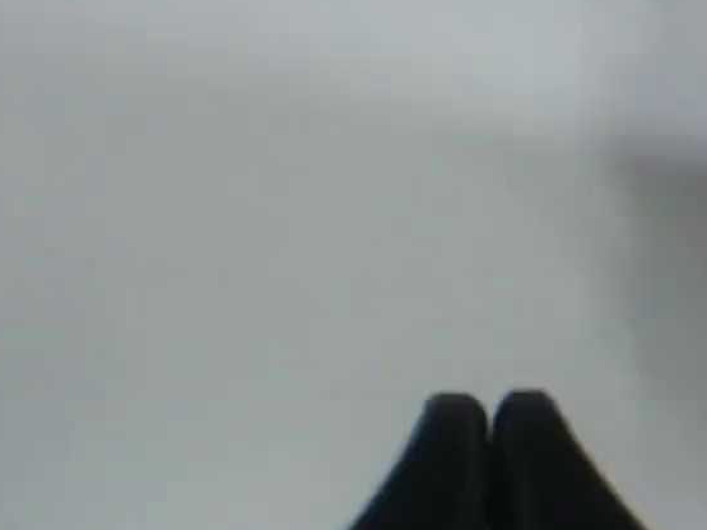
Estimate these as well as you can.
From the viewpoint of this photo, the surface at <455, 154> is 419 millimetres away.
The picture puts the surface at <213, 372> at a depth of 324 millimetres.
Measured in 3D, the distance from the surface at <534, 382> to the surface at <419, 268> is 56 millimetres.
Of the pair the surface at <609, 121> and the surface at <419, 268>, the one farther out is the surface at <609, 121>.
